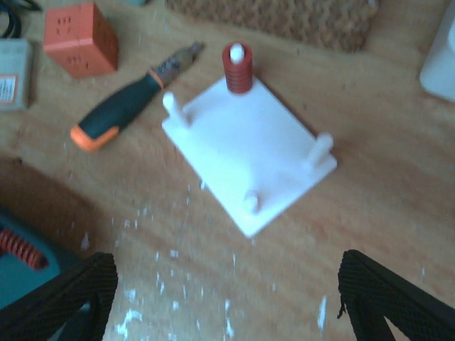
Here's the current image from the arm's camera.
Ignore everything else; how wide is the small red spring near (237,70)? 2.8 centimetres
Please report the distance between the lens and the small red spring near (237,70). 27.5 centimetres
